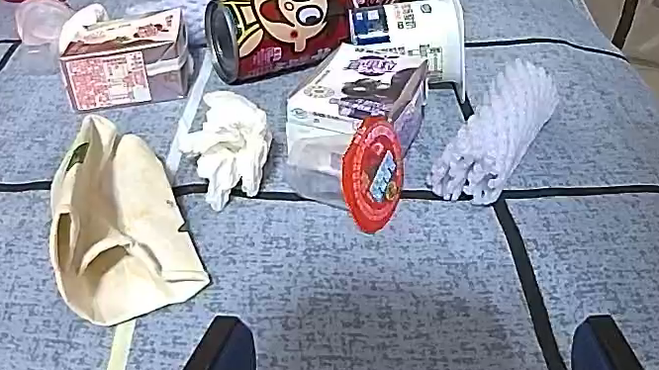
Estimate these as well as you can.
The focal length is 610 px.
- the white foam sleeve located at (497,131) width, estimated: 32 millimeters
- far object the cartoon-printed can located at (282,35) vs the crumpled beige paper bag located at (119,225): The cartoon-printed can
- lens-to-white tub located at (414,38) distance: 332 millimeters
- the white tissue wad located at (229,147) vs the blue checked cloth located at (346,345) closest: The blue checked cloth
